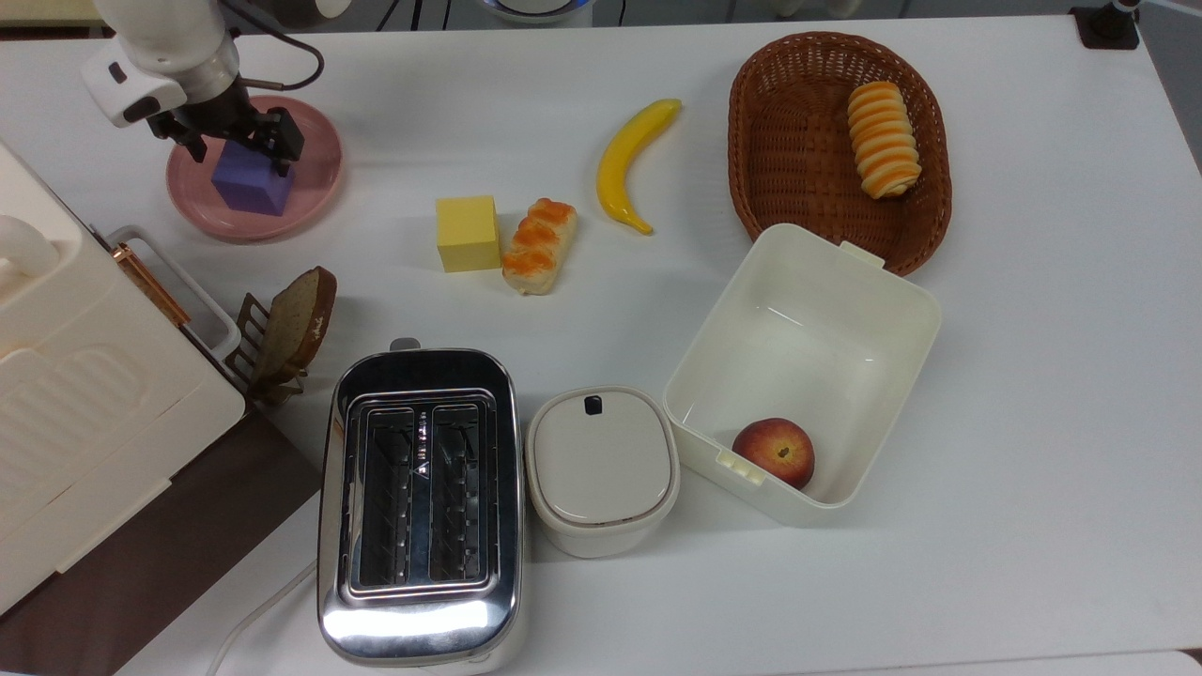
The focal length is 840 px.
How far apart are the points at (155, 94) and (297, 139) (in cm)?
17.2
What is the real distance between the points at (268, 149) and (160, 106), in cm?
14.1
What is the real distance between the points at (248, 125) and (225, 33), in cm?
11.6
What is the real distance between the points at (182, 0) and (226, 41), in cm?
8.0
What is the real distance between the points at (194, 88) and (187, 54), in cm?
4.1
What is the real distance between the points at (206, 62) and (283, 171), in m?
0.205
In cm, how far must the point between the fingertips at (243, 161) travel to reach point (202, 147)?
4.4
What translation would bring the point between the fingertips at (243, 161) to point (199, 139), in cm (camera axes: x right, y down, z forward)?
-4.0, -1.9, -1.9
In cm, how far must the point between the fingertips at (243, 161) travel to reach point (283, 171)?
5.1
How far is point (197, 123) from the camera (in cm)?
79.7
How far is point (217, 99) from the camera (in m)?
0.777
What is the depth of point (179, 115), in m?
0.789
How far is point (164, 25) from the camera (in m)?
0.666
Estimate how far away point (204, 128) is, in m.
0.806
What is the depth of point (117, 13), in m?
0.647
